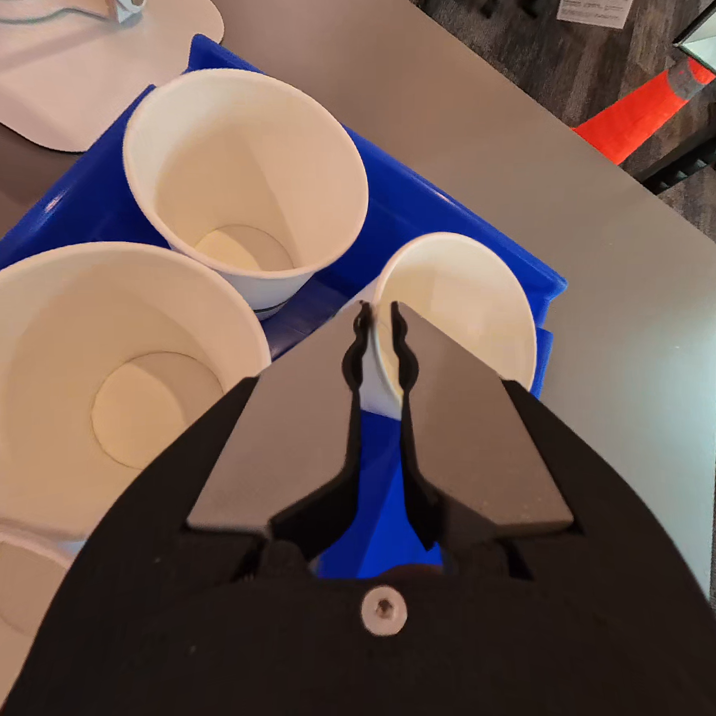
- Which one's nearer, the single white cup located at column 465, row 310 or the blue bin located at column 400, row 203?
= single white cup
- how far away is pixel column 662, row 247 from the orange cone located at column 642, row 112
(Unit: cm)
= 125.8
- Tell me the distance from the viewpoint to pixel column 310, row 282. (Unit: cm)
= 26.4
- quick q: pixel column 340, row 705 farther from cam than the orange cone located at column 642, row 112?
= nope
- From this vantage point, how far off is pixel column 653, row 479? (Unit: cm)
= 33.1
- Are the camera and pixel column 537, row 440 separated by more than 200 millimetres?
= nope
